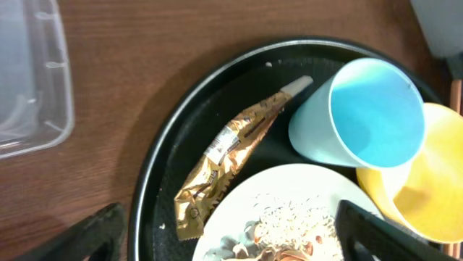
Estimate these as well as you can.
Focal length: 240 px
When packing items in order from the camera's right side to its left side, would the gripper be packed after the blue cup?
Yes.

If this photo were printed mirror-reversed across a two-page spread, which page would the blue cup be on, left or right?
Left.

